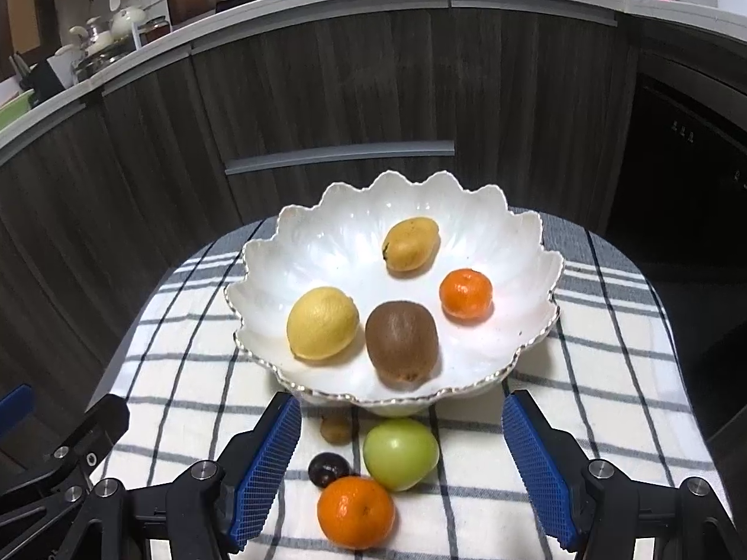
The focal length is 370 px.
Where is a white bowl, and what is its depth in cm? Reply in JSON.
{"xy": [331, 243], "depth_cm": 39.0}
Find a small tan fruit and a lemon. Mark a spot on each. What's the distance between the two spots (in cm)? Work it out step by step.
Small tan fruit: pixel (410, 243), depth ≈ 35.0 cm
Lemon: pixel (324, 315), depth ≈ 27.3 cm
Gap across the image ≈ 9.4 cm
Depth gap = 35.0 - 27.3 = 7.7 cm
Total distance = √(gap across the image² + depth gap²) = √(9.4² + 7.7²) = 12.2 cm
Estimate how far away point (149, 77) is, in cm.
62.2
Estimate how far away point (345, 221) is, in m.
0.40
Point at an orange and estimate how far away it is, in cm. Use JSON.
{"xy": [354, 508], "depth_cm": 18.4}
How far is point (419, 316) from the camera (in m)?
0.27
